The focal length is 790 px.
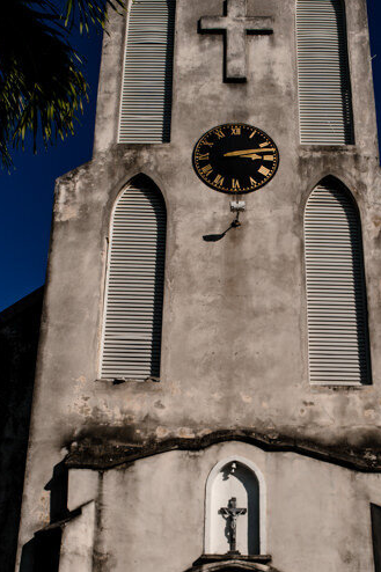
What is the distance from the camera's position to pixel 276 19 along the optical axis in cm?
1619

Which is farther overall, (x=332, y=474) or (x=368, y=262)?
(x=368, y=262)

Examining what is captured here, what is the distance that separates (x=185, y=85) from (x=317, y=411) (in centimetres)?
687

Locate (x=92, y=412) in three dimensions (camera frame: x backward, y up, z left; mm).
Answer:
(-12263, -1968, 1531)

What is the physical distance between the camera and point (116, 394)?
40.8 feet

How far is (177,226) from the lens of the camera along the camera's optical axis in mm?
13931

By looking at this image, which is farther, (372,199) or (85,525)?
(372,199)

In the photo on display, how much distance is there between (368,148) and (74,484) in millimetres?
8010

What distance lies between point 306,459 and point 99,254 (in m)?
5.03

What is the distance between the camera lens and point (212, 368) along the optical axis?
12.5 meters

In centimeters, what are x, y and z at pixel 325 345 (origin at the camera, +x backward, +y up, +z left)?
(-1289, -97, -221)

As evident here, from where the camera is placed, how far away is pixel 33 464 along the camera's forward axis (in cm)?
1187

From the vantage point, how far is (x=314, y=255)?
1377 centimetres

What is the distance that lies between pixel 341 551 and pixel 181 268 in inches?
212

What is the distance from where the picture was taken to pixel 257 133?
583 inches

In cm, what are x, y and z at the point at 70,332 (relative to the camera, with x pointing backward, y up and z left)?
(-1300, -77, 195)

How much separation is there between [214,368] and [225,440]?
4.60ft

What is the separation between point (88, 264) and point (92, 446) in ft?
10.7

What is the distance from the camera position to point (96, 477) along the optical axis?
37.1 feet

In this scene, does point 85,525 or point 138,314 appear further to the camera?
point 138,314

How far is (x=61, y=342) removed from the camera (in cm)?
1292
